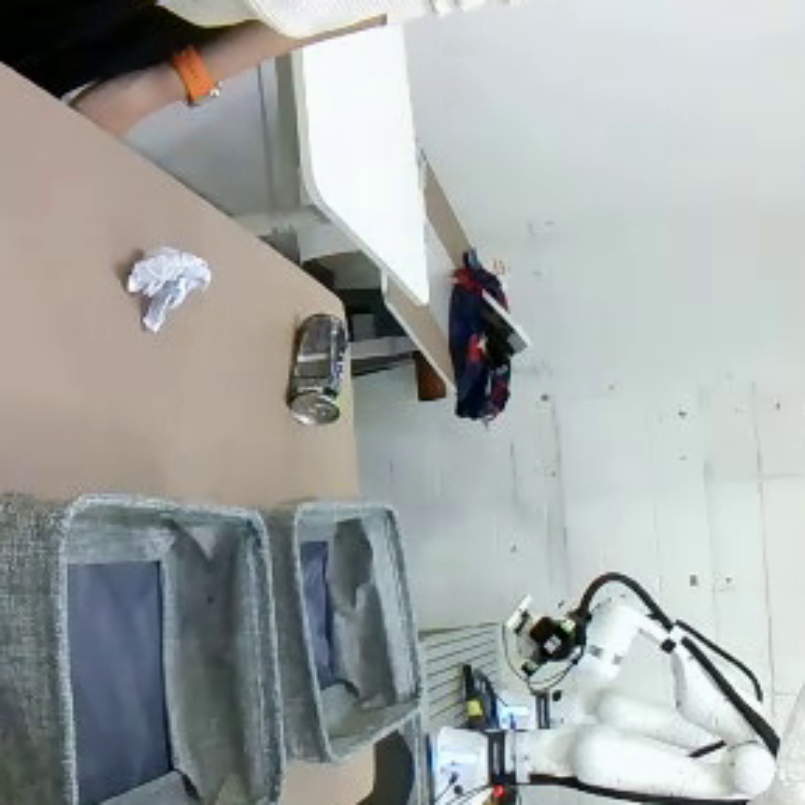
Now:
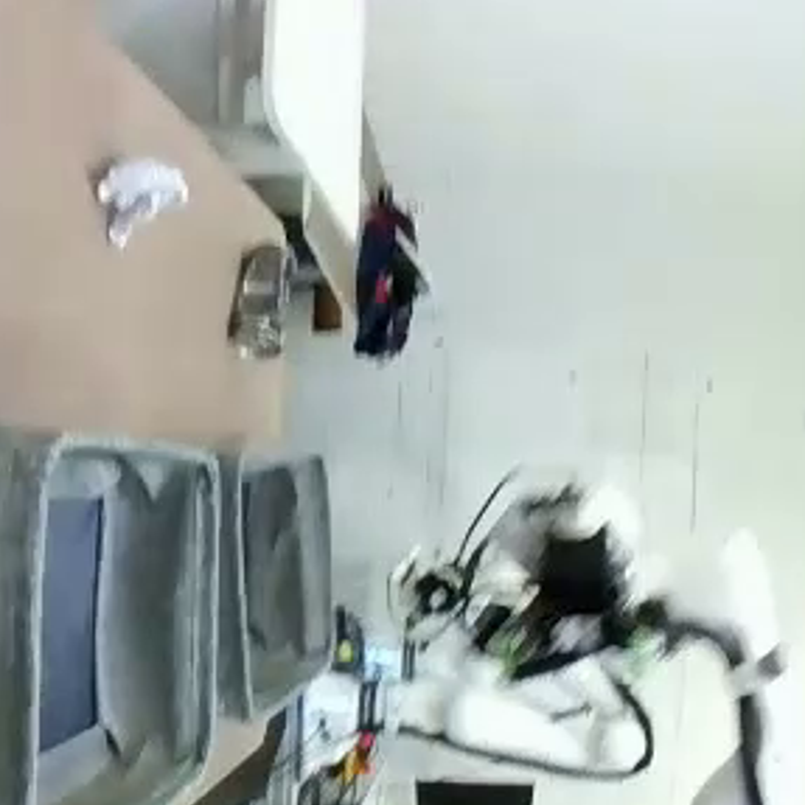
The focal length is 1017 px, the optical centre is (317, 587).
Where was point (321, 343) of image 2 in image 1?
[426, 413]
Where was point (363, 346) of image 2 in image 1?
[464, 409]
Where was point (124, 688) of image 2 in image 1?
[198, 736]
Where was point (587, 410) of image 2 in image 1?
[699, 445]
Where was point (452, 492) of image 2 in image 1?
[575, 540]
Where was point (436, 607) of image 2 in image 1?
[552, 652]
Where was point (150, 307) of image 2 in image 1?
[195, 383]
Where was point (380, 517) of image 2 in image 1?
[505, 573]
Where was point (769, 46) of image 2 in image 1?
out of view
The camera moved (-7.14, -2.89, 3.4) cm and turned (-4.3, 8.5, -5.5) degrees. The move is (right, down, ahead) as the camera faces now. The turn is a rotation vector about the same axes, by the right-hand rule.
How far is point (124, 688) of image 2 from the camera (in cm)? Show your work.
Match in image 1: (198, 736)
Lens distortion: small
With the camera's turn undone = (198, 736) rotated by (4.3, -8.5, 5.5) degrees = (32, 642)
Parallax in x = 32 - 124 = -92 px
Pixels from centre = 32 - 317 = -285 px
Depth = (focal length * move right - pixels from centre * move ahead) / parallax = (1017 * (-7.14) - (-285) * 3.4) / (-92) = (-7261.38 - (-969)) / (-92) = -6292.38 / (-92) = 68.4 cm
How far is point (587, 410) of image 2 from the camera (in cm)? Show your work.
Match in image 1: (699, 445)
Lens distortion: too large to triangulate
Depth by eye ~ 376.3 cm
